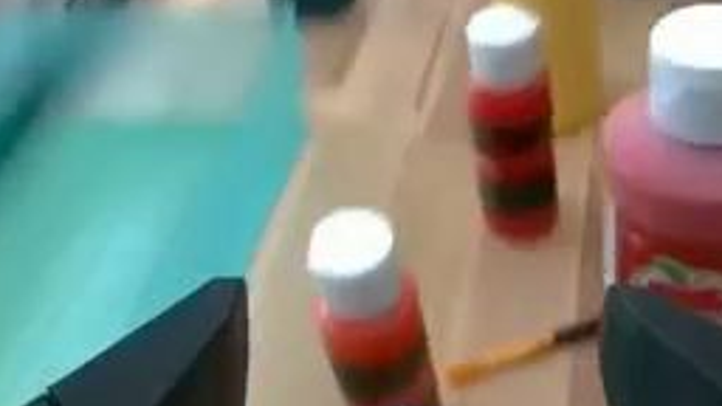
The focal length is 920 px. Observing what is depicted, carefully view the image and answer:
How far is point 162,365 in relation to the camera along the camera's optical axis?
0.08 meters

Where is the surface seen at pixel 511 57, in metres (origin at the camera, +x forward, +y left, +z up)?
(0.336, -0.055, 0.054)

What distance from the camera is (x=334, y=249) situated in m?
0.27

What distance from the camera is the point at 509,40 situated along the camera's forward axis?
335mm

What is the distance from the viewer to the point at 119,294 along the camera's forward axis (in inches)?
16.27

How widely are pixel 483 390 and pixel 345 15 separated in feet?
0.95

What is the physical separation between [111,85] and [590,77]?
256 mm

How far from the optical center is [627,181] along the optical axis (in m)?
0.23

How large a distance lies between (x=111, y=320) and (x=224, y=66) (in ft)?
0.48

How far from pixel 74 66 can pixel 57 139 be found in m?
0.04

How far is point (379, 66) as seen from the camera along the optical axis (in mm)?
513

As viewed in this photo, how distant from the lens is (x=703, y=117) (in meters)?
0.21

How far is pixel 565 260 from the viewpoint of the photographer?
0.38m

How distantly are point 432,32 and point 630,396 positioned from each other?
450mm

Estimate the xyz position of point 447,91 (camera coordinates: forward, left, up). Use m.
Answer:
(0.484, -0.045, 0.059)

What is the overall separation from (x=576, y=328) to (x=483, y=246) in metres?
0.06

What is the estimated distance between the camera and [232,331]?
96mm

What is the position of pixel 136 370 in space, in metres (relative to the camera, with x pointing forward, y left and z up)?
(0.079, 0.020, -0.015)
